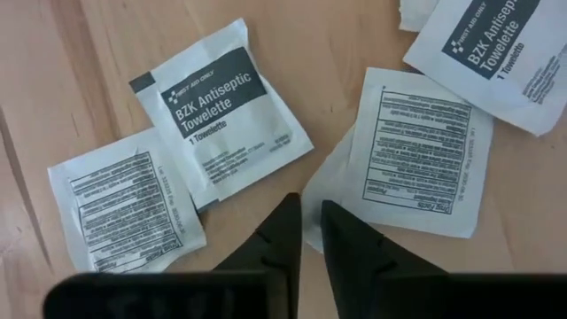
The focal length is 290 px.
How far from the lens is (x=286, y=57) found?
102 millimetres

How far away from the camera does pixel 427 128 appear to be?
10.0 centimetres

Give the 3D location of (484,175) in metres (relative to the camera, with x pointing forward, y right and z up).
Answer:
(0.101, 0.070, -0.005)

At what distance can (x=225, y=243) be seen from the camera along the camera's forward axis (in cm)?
10.7

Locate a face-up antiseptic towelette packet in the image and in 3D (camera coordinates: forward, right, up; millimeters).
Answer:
[221, 112], at (102, -23, 18)

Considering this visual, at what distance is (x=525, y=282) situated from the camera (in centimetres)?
3.6

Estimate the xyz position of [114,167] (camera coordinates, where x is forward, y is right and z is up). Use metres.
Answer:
(0.106, -0.064, -0.002)

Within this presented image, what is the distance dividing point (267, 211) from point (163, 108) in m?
0.053

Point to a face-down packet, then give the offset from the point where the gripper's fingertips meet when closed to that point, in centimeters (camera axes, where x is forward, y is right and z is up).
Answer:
(416, 155), offset (-0.8, 3.6, 2.1)

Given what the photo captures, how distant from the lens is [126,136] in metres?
0.106

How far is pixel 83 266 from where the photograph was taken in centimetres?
10.8

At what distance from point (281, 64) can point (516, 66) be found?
81mm

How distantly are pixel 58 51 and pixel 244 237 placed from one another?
9.7 cm

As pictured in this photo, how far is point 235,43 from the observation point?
0.331ft

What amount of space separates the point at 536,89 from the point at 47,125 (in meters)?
0.177

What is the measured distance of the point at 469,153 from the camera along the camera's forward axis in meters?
0.100
